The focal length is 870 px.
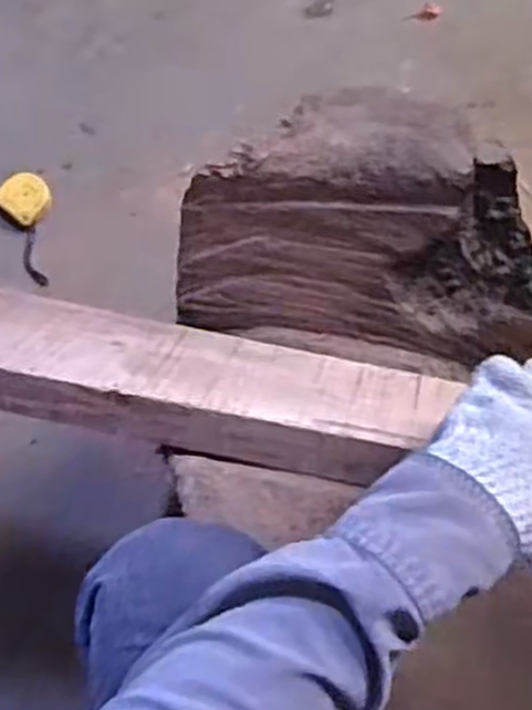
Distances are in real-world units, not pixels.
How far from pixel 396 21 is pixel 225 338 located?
631 mm

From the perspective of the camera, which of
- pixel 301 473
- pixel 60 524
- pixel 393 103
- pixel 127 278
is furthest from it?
pixel 127 278

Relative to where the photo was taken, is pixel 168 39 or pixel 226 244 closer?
pixel 226 244

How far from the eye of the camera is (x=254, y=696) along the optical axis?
1.238 ft

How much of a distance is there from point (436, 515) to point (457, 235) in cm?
29.4

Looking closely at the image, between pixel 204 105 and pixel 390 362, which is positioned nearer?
pixel 390 362

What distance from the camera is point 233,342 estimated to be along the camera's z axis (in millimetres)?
665

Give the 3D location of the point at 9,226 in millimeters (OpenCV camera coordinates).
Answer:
(-305, -153, 1061)

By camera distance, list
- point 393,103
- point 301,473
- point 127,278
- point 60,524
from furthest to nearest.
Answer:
point 127,278, point 60,524, point 393,103, point 301,473

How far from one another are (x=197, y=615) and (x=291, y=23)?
2.993 feet

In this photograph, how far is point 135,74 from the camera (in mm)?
1133

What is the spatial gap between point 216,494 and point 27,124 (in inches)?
27.25

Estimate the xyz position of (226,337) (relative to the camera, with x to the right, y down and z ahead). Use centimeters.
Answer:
(-3.0, -1.3, 66.6)

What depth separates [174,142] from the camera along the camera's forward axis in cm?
109.9

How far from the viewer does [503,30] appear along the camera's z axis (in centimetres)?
110.2

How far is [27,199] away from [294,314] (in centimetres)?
49.5

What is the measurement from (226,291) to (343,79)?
0.517 metres

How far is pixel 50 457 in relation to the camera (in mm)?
944

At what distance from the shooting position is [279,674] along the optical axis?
0.381 meters

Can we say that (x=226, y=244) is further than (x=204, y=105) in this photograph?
No

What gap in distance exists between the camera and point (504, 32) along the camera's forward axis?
110.3 cm

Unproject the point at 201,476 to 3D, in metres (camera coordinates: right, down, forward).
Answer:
(-0.043, 0.081, 0.583)

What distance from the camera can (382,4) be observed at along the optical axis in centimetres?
111.7
